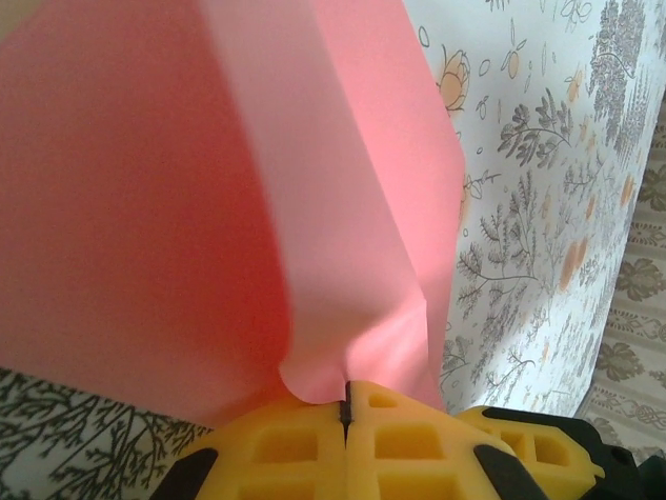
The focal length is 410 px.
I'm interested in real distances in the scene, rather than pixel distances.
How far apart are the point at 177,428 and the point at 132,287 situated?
31 millimetres

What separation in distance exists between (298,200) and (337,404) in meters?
0.040

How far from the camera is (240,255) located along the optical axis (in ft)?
0.246

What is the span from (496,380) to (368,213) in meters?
0.169

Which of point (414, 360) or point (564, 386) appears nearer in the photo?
point (414, 360)

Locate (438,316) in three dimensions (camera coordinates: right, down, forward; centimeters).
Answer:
(3.9, 2.4, 15.0)

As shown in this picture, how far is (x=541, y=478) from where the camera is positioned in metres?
0.126

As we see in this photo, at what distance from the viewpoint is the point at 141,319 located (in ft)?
0.214

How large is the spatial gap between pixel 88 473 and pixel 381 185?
0.085 m

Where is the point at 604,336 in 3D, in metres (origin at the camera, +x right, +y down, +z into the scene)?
(0.441, 0.140, 0.653)

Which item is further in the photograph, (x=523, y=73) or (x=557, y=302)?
(x=557, y=302)

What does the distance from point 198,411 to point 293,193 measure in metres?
0.046

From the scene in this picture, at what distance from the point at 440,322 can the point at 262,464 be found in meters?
0.107

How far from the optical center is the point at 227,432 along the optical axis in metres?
0.068

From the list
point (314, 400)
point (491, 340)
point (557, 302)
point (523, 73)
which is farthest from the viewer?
point (557, 302)

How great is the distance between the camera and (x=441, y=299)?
0.149 m

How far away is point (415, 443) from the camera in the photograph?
0.070 meters

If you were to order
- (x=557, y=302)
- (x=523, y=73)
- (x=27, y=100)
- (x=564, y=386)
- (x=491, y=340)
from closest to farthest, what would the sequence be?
(x=27, y=100) → (x=523, y=73) → (x=491, y=340) → (x=557, y=302) → (x=564, y=386)

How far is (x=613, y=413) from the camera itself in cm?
66.1

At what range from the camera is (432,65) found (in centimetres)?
11.2

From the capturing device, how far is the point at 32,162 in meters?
0.052

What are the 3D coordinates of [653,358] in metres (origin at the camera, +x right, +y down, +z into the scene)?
(0.489, 0.165, 0.612)

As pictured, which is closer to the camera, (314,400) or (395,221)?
(314,400)
